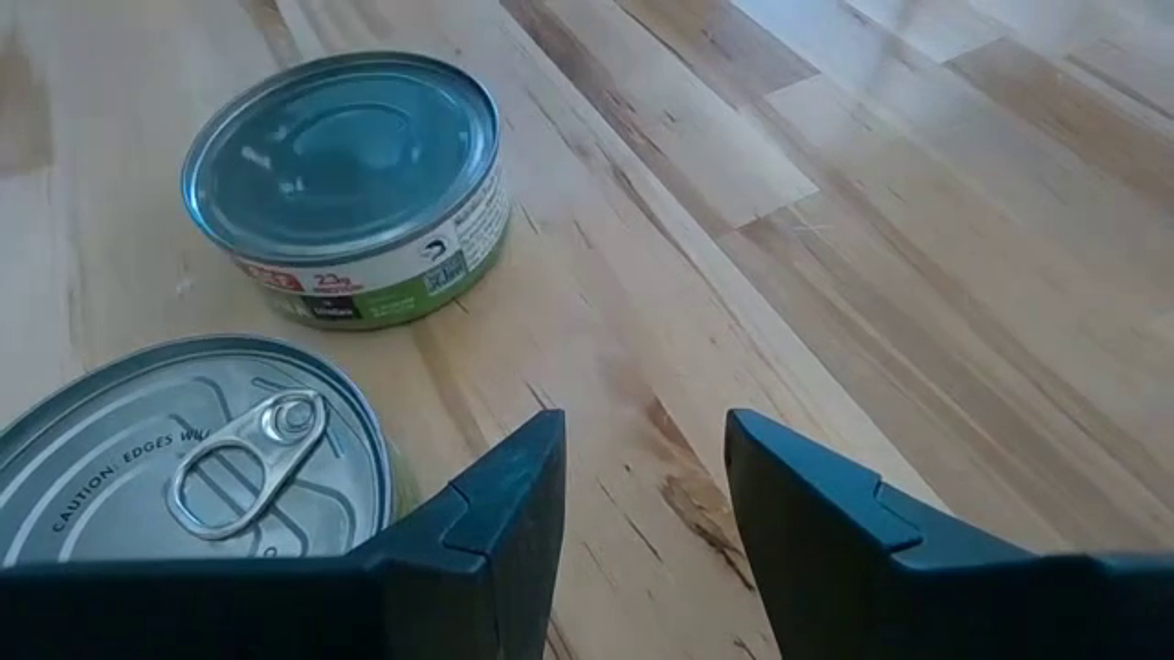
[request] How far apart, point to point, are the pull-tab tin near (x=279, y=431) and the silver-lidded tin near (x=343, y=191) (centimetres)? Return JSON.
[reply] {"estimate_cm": 6.7}
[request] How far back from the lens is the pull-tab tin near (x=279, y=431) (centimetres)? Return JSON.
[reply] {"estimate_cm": 12.0}
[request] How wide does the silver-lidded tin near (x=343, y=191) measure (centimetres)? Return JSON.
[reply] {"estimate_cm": 7.8}
